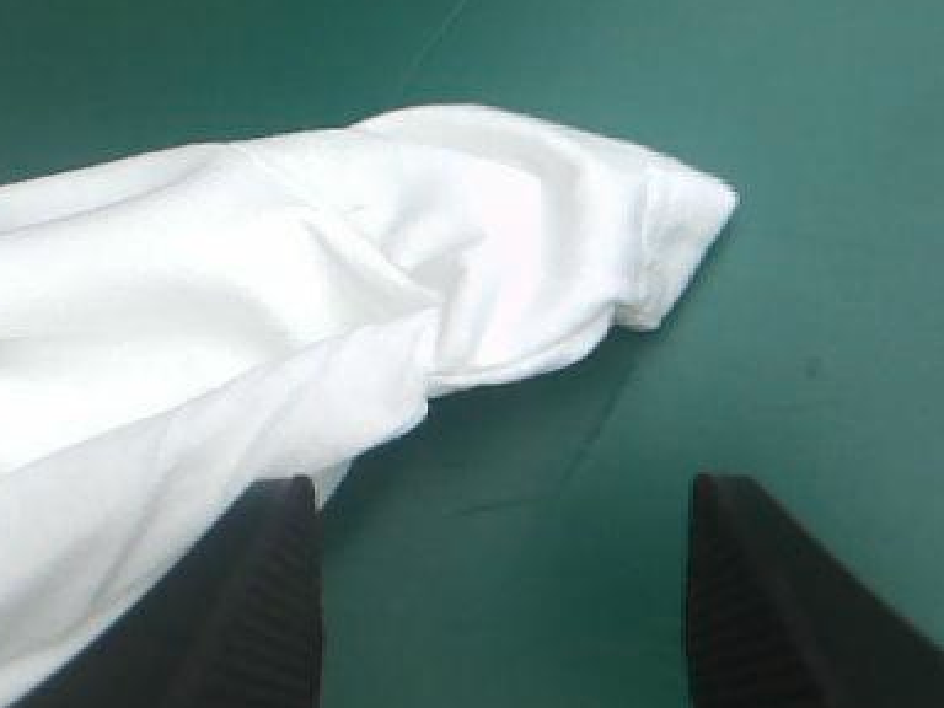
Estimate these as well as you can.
- What is the depth value of the T-shirt at pixel (433,242)?
- about 0.223 m
- left/right distance from the fingertips to the T-shirt at pixel (433,242)
- 0.010 m to the left
- How far is the teal-green cover at pixel (923,8) displaced vertically from the end effector's aim, in the end effector frame?
- 0.030 m up
